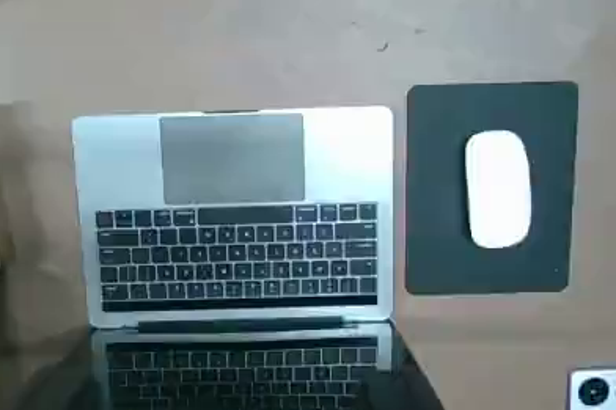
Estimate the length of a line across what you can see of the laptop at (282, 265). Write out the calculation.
Actual span ≈ 30.8 cm
Edges: (85, 272), (393, 262)
Apparent span = sqrt((393 - 85)^2 + (272 - 262)^2) = 308 px
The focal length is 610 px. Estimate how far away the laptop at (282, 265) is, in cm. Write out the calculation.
Depth = focal length * actual span / apparent span = 610 * 30.8 / 308 = 61.0 cm
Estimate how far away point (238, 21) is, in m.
0.567
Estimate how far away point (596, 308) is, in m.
0.613
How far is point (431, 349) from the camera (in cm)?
62.3
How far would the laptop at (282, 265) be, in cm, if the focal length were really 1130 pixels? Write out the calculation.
Depth = focal length * actual span / apparent span = 1130 * 30.8 / 308 = 113.0 cm
